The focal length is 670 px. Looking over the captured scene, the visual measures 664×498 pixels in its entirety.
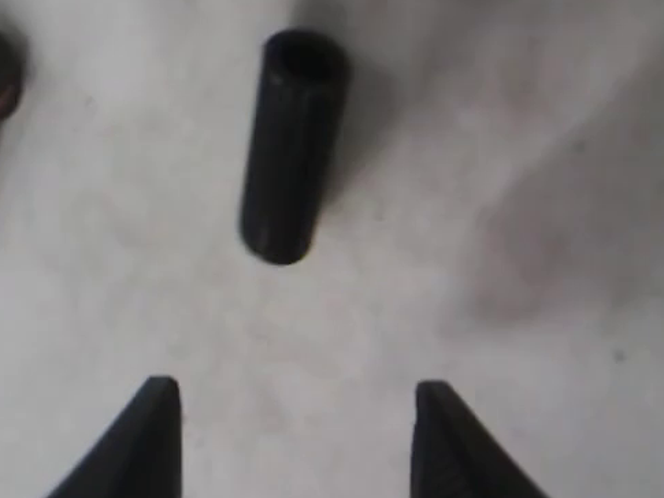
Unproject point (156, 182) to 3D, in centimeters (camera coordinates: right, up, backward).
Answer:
(-3.8, 1.5, -14.7)

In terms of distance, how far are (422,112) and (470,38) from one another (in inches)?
0.59

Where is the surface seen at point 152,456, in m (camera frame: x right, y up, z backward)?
(-0.024, -0.027, -0.089)

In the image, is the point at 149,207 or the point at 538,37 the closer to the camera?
the point at 538,37

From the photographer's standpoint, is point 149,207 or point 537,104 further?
point 149,207

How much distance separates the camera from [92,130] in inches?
5.66

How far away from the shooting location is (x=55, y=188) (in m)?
0.16

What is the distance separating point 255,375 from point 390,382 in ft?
0.12

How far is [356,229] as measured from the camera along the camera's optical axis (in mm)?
135

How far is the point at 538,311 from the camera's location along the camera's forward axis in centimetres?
13.3

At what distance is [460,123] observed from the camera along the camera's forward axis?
115 millimetres

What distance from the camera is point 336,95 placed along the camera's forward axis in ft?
0.37

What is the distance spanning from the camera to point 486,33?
0.342 ft

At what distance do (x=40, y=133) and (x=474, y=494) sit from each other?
119 millimetres

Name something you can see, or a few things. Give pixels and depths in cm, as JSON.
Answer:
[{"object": "loose sleeve", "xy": [296, 144], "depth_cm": 11.5}]

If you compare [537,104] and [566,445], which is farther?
[566,445]

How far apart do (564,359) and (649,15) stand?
69mm

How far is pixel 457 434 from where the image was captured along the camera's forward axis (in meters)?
0.09
